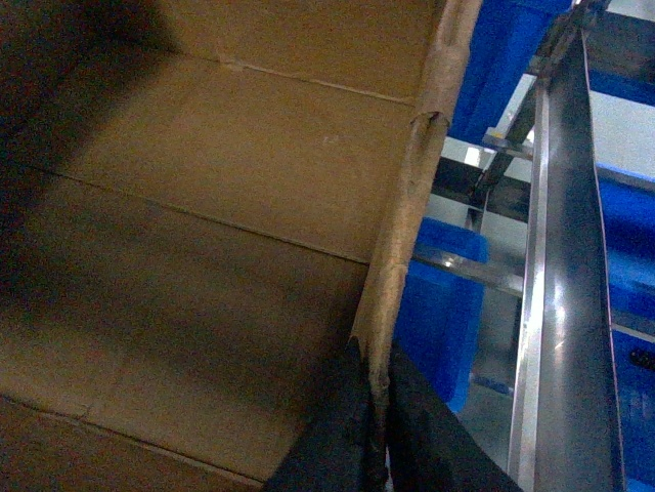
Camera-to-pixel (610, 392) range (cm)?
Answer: About 25.9 cm.
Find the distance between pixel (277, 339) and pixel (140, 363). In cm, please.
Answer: About 8.5 cm.
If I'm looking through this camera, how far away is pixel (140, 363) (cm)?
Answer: About 25.1 cm.
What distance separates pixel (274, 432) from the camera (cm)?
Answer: About 23.6 cm.
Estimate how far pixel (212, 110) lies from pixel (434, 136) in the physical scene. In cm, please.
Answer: About 27.8 cm.
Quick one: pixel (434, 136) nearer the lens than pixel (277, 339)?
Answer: Yes.
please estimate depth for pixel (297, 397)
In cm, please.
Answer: About 24.4 cm.
